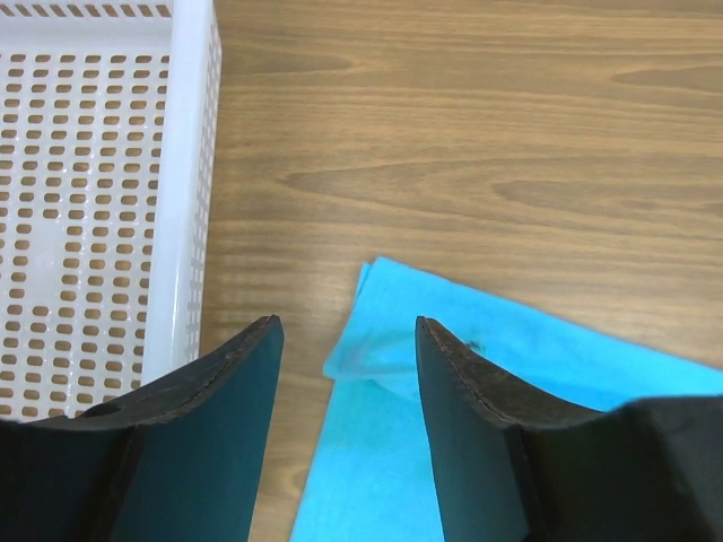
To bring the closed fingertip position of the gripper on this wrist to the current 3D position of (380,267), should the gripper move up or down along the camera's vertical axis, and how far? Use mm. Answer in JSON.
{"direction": "up", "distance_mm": 22}

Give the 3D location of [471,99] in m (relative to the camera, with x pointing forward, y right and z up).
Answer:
(0.250, 0.061, 0.101)

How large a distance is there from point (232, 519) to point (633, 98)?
0.28 metres

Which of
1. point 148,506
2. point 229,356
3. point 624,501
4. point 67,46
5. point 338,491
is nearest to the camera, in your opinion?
point 624,501

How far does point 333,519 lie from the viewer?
237 mm

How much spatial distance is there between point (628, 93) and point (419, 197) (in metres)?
0.13

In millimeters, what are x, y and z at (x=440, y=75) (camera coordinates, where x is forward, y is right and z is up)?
(253, 43, 116)

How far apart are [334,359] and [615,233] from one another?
0.17 m

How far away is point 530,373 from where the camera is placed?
0.23m

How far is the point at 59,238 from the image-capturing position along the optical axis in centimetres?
25.2

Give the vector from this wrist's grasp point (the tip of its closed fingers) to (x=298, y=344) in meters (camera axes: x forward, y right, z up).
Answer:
(0.097, -0.031, -0.021)

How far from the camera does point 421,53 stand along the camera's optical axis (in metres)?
0.25

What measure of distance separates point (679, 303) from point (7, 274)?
0.37 metres

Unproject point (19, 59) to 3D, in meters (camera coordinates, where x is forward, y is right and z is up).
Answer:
(0.263, -0.207, 0.131)

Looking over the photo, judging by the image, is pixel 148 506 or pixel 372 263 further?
pixel 372 263

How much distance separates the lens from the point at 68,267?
251 mm

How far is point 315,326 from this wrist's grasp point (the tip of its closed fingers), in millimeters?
100

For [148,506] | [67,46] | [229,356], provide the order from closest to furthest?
[148,506] < [229,356] < [67,46]

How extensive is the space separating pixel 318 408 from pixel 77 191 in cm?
18.6

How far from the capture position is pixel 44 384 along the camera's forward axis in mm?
246

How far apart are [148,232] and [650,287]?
10.99 inches

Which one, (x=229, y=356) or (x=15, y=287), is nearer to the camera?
(x=229, y=356)

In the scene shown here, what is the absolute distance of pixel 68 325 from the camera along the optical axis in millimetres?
248

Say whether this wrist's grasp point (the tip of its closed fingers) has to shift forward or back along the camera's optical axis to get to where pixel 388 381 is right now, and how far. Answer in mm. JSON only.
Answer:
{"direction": "forward", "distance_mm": 90}

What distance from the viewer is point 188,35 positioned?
15.2 cm

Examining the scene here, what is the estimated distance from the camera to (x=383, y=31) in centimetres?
25.7

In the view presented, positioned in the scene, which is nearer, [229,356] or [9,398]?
[229,356]
